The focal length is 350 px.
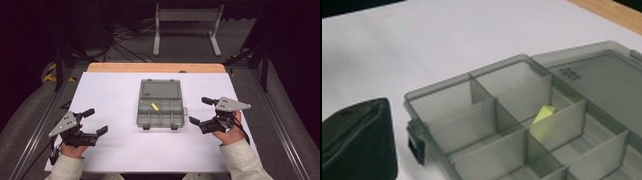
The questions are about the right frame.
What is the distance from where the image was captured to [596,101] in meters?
0.34

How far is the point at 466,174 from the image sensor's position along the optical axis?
0.26 meters

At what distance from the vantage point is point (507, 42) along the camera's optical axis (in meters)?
0.47

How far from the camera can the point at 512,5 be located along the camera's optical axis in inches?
22.61

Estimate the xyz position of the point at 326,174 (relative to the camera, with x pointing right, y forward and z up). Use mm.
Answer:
(-27, 66, -15)

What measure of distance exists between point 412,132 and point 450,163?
59 millimetres

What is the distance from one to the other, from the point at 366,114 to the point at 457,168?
18.2cm

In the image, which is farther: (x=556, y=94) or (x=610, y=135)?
(x=556, y=94)

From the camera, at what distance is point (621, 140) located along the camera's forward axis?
25.7 centimetres

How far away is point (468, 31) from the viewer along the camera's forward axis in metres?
0.51

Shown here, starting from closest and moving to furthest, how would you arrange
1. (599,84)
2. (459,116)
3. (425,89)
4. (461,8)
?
(459,116) → (425,89) → (599,84) → (461,8)

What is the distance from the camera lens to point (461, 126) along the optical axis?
0.30 m

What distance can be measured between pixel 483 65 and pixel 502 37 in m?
0.07

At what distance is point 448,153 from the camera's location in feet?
1.02

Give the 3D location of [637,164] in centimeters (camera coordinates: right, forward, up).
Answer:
(12.1, 25.8, -5.8)

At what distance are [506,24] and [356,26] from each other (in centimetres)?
22.1

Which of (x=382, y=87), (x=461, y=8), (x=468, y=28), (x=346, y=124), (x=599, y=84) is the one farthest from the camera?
(x=461, y=8)

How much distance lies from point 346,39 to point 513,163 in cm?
33.7

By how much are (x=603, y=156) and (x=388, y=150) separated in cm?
20.7

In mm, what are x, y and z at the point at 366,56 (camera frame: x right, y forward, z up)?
(-145, 470, 42)

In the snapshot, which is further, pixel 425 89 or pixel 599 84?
pixel 599 84

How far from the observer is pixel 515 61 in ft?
1.18
